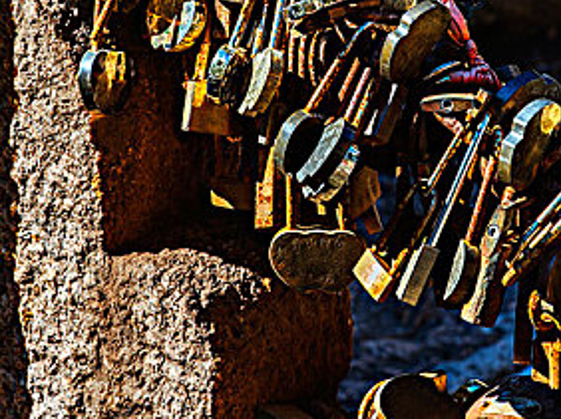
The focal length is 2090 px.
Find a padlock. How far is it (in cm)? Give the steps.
Pixel: (450, 203)
Opposite edges: (406, 302), (482, 112)
Span in pixels = sqrt((482 - 406)**2 + (302 - 112)**2) = 205 px
True span ~ 10.9 cm
Distance = focal length * true span / span in pixels = 2090 * 10.9 / 205 = 111.1 cm
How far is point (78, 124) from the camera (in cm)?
128.2
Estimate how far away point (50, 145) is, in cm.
130.2
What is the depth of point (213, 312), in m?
1.232
